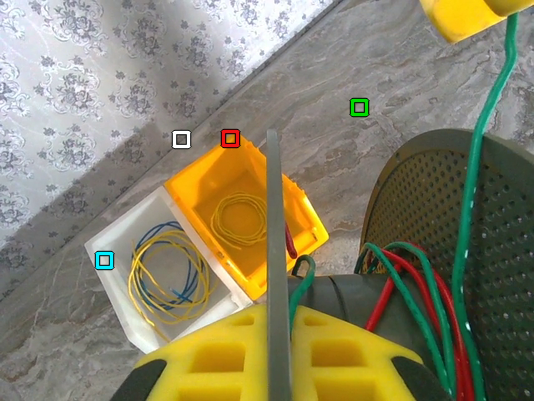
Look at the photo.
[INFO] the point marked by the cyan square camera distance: 39.8 centimeters
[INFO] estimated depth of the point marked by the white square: 57.8 centimeters
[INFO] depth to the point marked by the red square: 43.6 centimeters
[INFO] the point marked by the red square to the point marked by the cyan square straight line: 22.0 centimeters
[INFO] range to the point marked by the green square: 51.5 centimeters
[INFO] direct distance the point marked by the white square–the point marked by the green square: 30.8 centimeters
